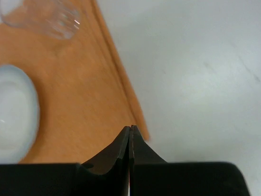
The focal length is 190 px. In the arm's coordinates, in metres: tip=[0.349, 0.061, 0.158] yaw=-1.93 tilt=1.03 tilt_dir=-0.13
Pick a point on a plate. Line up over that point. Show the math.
Plate: at (6, 114)
Going straight down, the gripper lands at: (165, 128)
Error right in the image ≈ -0.304 m
Error up in the image ≈ 0.030 m
Image right, in the arm's axes = (cos(yaw), sin(yaw)) = (cos(-1.93), sin(-1.93)) = (-0.352, -0.936)
Image up, in the arm's axes = (-sin(yaw), cos(yaw)) = (0.936, -0.352)
Move = error right × image right + error up × image up = -0.304 × (-0.352, -0.936) + 0.030 × (0.936, -0.352) = (0.135, 0.274) m
Target = tip + move = (0.349, 0.061) + (0.135, 0.274) = (0.484, 0.335) m
Distance to move = √(0.135² + 0.274²) = 0.305 m
Lined up before the move (within 0.02 m)? 0.305 ≥ 0.02, so no
